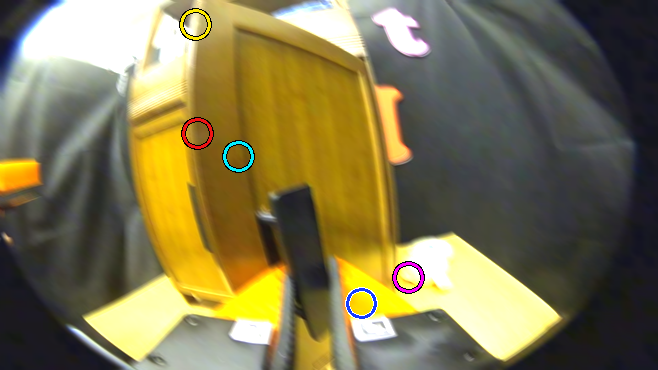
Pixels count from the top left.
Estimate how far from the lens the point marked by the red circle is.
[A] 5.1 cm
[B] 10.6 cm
B
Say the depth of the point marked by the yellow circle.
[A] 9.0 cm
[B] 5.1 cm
A
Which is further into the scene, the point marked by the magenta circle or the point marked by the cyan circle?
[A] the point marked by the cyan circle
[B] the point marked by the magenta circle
B
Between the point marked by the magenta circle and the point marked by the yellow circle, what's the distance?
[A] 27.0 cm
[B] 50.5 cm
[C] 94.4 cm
C
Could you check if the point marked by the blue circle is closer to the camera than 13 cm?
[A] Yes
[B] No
A
